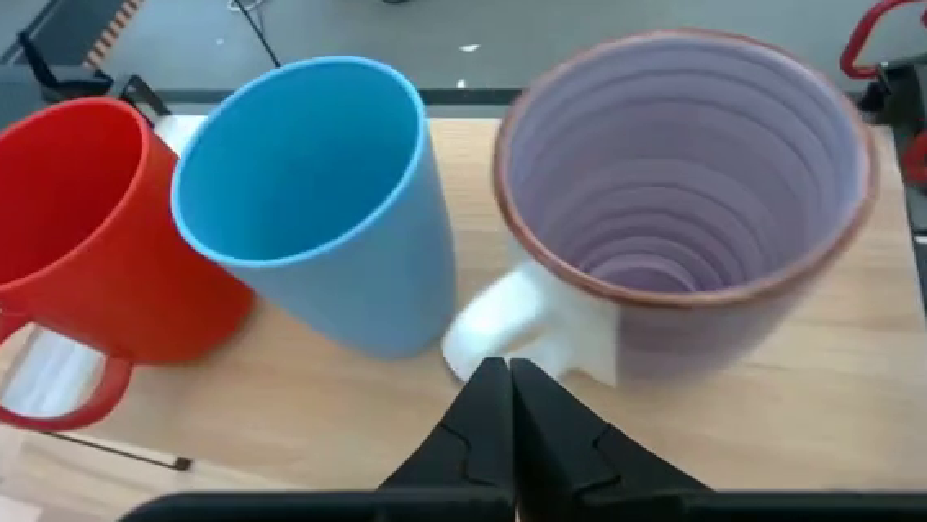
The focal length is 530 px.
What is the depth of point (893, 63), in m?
1.467
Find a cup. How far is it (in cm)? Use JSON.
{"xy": [308, 197], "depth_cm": 20.6}
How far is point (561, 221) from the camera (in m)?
0.172
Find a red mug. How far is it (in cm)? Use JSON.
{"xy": [71, 171], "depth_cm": 22.8}
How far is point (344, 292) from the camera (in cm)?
15.6
